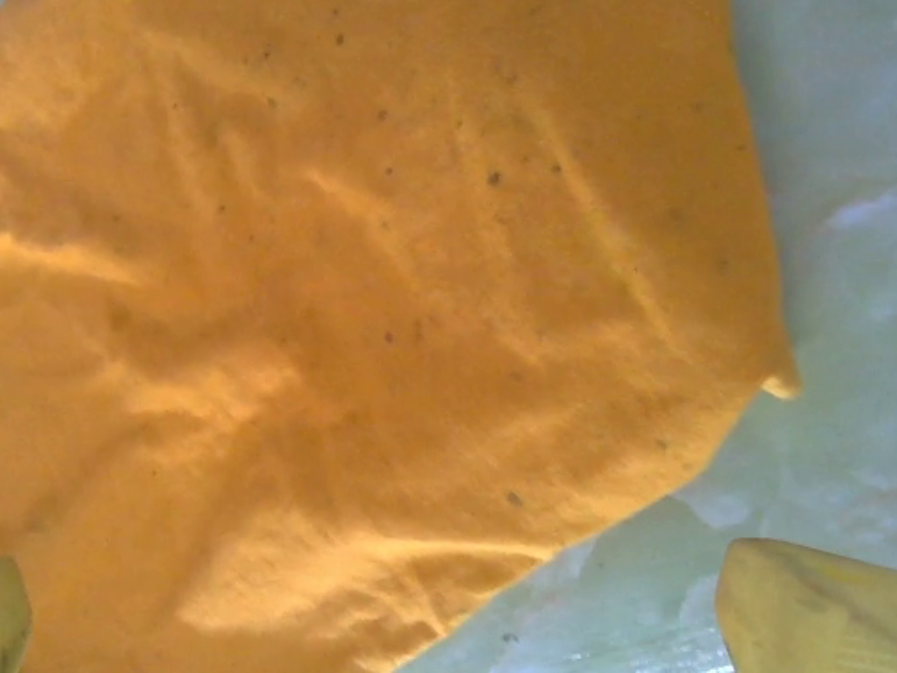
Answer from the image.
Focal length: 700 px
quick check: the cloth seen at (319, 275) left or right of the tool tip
Left
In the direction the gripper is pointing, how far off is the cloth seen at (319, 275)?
12.6 centimetres
